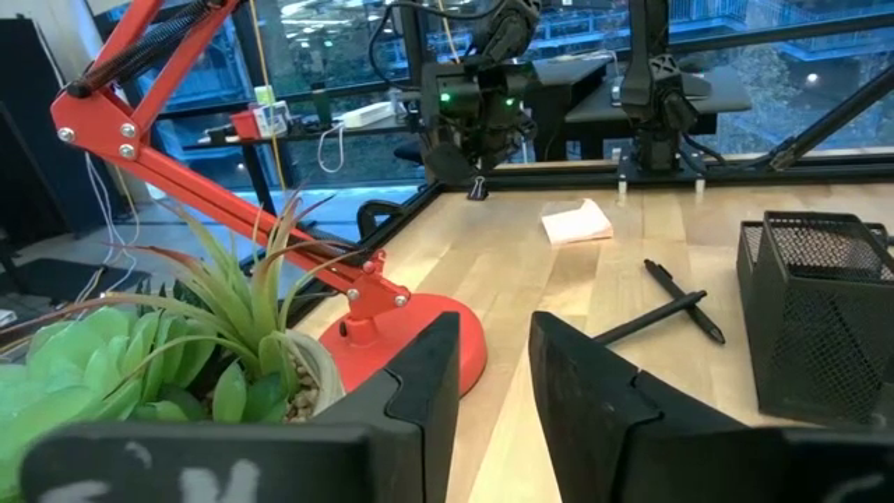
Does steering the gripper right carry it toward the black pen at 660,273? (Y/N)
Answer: Y
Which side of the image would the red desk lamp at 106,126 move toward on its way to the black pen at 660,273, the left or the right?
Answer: right
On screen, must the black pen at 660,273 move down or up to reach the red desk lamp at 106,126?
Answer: up
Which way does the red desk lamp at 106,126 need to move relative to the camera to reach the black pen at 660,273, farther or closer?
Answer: farther
